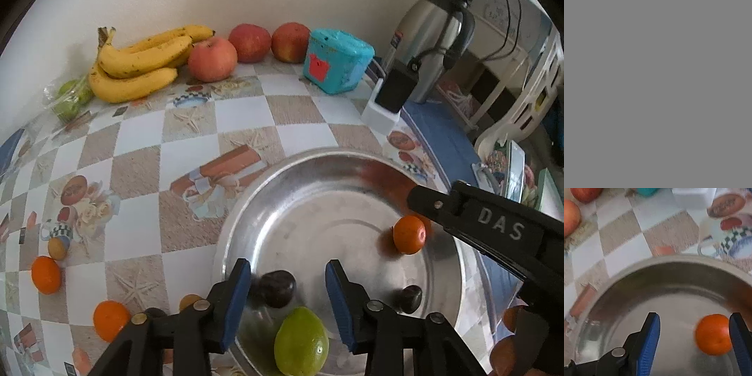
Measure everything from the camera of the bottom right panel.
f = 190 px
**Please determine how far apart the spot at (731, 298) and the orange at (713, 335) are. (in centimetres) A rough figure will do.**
4

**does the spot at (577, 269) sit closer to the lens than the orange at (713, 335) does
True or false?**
false

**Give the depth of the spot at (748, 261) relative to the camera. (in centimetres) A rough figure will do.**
17

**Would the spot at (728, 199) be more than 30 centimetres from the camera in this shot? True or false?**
false

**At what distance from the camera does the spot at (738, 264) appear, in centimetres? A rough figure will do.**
18

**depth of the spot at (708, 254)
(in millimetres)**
196

